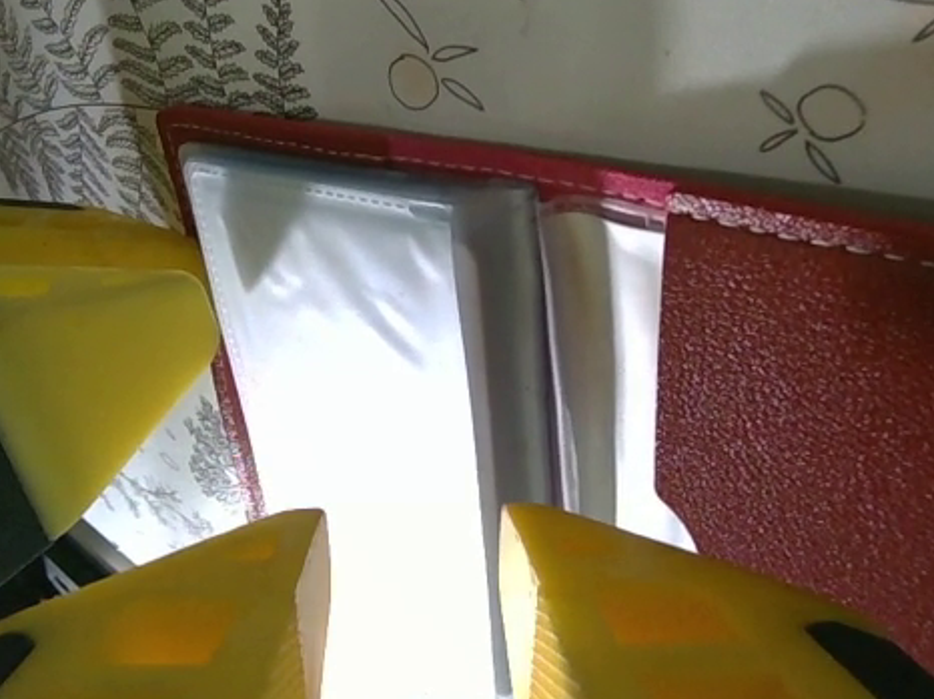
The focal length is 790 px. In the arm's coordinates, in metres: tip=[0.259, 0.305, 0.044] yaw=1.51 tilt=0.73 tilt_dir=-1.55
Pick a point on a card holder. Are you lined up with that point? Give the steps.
Card holder: pixel (842, 407)
Spot straight below the gripper: (515, 450)
Offset right in the picture ~ 0.035 m
Offset up in the picture ~ 0.022 m
Picture right, in the arm's axes = (cos(yaw), sin(yaw)) = (cos(1.51), sin(1.51)) = (0.061, 0.998)
Picture up, in the arm's axes = (-sin(yaw), cos(yaw)) = (-0.998, 0.061)
Move = offset right * picture right + offset up * picture up = 0.035 * (0.061, 0.998) + 0.022 * (-0.998, 0.061) = (-0.020, 0.036) m
New position = tip + move = (0.259, 0.305) + (-0.020, 0.036) = (0.239, 0.341) m
Distance to move = sqrt((-0.020)**2 + 0.036**2) = 0.041 m
Lined up (within 0.02 m)? 0.041 >= 0.02, so no
